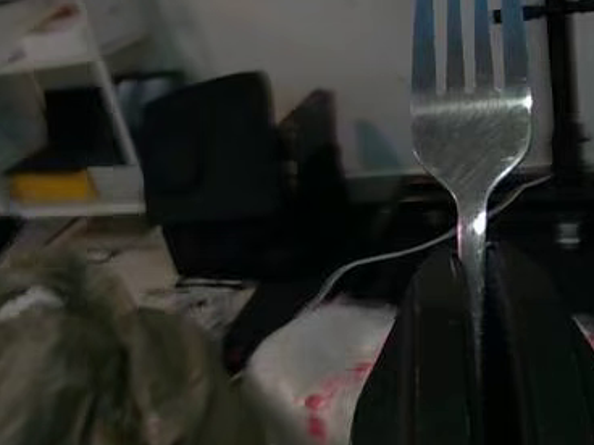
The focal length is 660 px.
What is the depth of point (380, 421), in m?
0.07
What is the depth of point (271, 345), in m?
1.00
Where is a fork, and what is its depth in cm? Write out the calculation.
Position in the image: (470, 134)
Edges: (415, 150), (529, 143)
Apparent span = √((529 − 415)² + (150 − 143)²) = 114 px
Physical span ≈ 2.0 cm
Depth = focal length × physical span / apparent span = 660 × 2.0 / 114 = 11.6 cm
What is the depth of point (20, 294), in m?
0.86
